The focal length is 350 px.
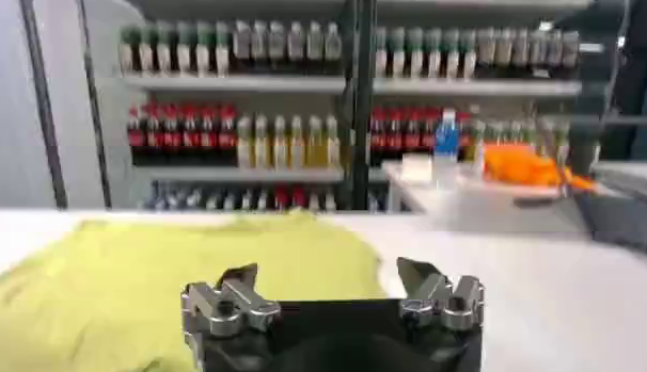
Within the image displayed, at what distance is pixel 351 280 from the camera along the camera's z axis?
421 millimetres

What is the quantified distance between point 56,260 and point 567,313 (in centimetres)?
60.6

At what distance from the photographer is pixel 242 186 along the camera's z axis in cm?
149.8

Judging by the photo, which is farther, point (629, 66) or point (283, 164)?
point (629, 66)

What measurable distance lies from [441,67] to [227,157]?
3.062 feet

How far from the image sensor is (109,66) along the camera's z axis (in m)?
1.437

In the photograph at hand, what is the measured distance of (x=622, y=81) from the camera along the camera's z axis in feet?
7.627

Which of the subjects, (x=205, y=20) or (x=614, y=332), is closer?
(x=614, y=332)

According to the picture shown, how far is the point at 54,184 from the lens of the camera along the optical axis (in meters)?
2.034

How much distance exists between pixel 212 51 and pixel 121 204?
0.760m

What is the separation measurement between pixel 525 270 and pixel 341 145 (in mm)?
1061

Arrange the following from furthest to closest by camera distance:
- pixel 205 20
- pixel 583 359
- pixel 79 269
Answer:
1. pixel 205 20
2. pixel 79 269
3. pixel 583 359

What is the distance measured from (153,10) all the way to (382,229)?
128.5cm

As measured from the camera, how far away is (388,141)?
142.8 cm

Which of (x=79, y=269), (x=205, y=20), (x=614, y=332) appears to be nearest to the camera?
(x=614, y=332)

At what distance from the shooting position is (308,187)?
4.929 feet

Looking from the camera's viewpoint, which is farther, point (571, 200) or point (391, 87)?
point (391, 87)

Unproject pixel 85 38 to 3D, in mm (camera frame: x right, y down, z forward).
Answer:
(-816, -505, 1210)

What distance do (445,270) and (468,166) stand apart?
63.9 centimetres

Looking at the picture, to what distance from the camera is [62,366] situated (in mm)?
285

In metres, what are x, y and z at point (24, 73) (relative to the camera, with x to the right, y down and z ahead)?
(-1.598, -0.602, 1.872)

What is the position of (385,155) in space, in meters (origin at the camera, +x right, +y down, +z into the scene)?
(0.253, -0.125, 1.441)

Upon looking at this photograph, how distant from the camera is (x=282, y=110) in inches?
56.51
